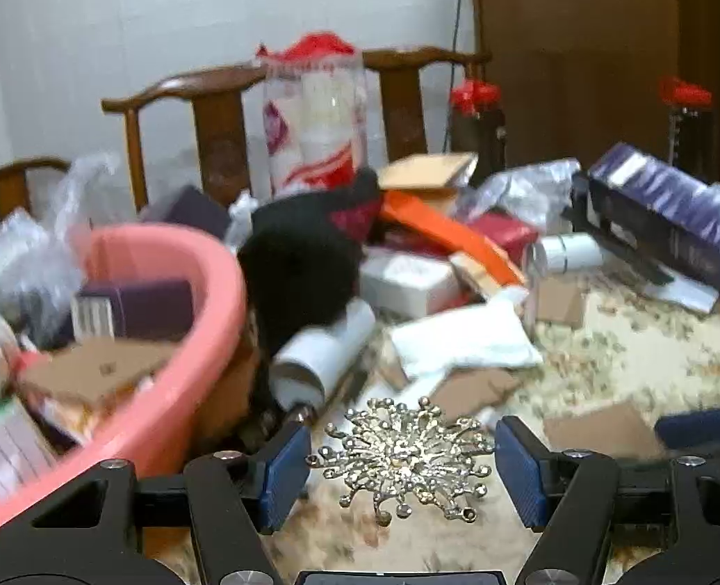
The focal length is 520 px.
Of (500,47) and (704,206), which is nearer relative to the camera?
(704,206)

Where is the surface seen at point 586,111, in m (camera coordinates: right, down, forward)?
(0.504, -0.412, 1.042)

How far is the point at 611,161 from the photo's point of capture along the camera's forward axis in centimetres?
45.0

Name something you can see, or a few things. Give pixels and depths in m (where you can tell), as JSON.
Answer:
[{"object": "silver snowflake brooch", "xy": [405, 455]}, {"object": "cardboard scrap", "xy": [94, 369], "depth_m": 0.217}, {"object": "pink basin", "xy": [216, 323], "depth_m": 0.223}]

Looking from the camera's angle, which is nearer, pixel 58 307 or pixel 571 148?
pixel 58 307

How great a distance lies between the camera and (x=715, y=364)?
12.13 inches

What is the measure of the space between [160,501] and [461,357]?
0.855ft

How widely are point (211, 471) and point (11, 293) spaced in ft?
0.93

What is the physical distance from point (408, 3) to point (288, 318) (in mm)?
1324

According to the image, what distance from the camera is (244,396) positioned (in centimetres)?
27.3

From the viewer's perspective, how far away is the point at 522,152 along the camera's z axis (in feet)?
4.62

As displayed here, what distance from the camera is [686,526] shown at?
0.06m

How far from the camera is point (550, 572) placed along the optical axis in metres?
0.06

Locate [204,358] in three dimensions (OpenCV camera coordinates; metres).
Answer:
(-0.062, 0.026, 0.200)

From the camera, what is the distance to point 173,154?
4.388ft

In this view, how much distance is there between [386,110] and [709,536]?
1.30m

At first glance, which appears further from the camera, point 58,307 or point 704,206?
point 704,206

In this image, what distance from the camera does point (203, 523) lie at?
0.250ft
